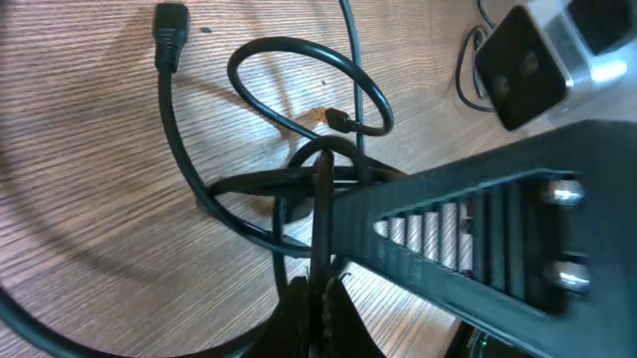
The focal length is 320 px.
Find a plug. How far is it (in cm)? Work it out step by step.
Pixel: (171, 23)
Edge pixels: (154, 35), (186, 39)
Apparent size = √((186 - 154)² + (39 - 35)²) = 32 px
True size ≈ 1.4 cm
Distance from the camera = focal length × true size / apparent size = 320 × 1.4 / 32 = 14.0 cm
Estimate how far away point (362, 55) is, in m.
0.285
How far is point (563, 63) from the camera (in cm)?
11.3
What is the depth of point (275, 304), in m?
0.218
